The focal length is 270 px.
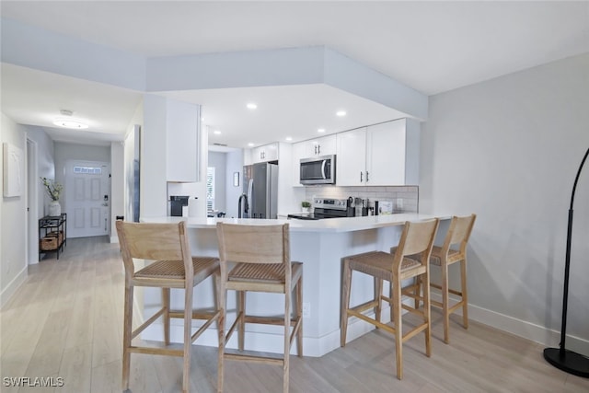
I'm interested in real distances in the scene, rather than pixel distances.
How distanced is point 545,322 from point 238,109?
3302 millimetres

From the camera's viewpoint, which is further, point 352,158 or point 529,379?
point 352,158

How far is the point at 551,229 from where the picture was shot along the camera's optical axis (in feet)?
7.40

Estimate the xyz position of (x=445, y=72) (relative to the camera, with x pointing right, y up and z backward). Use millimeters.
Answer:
(1367, 1122, -2459)

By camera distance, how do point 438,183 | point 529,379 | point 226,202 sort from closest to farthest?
point 529,379
point 438,183
point 226,202

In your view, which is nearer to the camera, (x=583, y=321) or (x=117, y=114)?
(x=583, y=321)

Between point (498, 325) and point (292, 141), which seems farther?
point (292, 141)

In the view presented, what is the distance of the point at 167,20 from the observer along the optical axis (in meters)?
1.71

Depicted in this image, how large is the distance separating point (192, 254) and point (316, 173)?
2280 millimetres

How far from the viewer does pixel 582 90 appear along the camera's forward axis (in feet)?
6.94

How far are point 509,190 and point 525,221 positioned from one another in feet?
0.96

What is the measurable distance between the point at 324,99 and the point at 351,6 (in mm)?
816

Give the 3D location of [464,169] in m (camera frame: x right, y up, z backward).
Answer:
(1.74, 0.27, -2.79)

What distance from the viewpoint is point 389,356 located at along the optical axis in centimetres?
206

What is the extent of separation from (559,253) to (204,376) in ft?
9.45

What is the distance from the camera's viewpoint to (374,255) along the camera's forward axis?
2.27m

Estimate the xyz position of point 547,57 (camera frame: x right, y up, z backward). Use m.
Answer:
(2.03, 1.12, -2.19)

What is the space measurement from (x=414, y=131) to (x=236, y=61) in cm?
206

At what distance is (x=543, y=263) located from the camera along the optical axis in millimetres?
2303

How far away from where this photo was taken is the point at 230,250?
1612 millimetres

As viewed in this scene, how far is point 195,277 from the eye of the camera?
170cm

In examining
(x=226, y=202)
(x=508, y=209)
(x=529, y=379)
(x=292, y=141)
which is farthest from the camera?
(x=226, y=202)

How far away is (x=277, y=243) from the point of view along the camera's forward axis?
156 cm
